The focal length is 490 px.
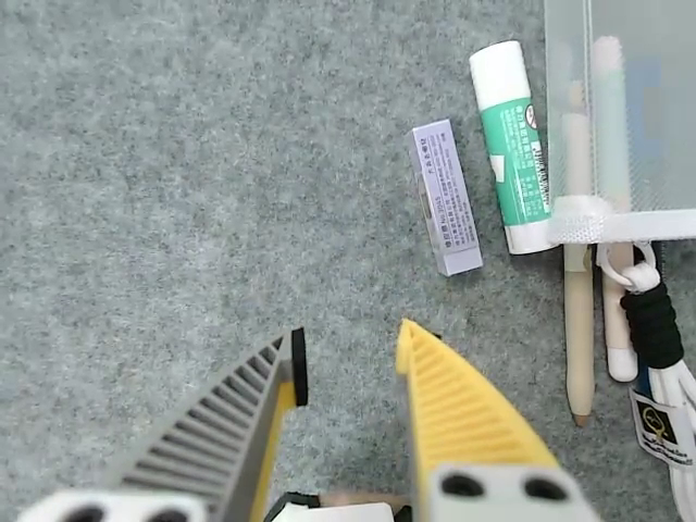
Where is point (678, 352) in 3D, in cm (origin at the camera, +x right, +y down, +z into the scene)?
(13.0, 3.8, 18.9)

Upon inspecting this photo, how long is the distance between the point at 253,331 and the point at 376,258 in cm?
6.1

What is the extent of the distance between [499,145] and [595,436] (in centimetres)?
13.5

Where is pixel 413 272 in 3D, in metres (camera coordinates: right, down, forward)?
(0.033, 0.008, 0.209)

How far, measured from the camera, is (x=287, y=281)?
0.683ft

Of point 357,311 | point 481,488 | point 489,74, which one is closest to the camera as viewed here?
point 481,488

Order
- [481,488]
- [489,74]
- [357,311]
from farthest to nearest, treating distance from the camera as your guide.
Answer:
[357,311] → [489,74] → [481,488]

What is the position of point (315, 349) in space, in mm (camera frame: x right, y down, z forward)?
(-9, 41, 211)

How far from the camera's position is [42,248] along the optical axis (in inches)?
8.09

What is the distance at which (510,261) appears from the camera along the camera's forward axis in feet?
0.686

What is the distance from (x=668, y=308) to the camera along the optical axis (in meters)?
0.189

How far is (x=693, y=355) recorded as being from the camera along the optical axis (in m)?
0.214

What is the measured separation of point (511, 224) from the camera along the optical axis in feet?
0.640

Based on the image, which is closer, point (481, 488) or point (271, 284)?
point (481, 488)

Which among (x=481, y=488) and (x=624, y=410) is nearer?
(x=481, y=488)

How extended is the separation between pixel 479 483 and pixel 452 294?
13.5cm

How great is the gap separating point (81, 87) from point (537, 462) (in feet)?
0.676

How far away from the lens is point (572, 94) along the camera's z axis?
20.1cm

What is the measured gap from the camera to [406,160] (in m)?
0.204

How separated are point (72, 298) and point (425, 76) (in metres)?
0.173

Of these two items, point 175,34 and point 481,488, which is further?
point 175,34

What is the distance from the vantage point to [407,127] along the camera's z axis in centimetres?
20.3

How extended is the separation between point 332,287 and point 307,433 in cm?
6.5
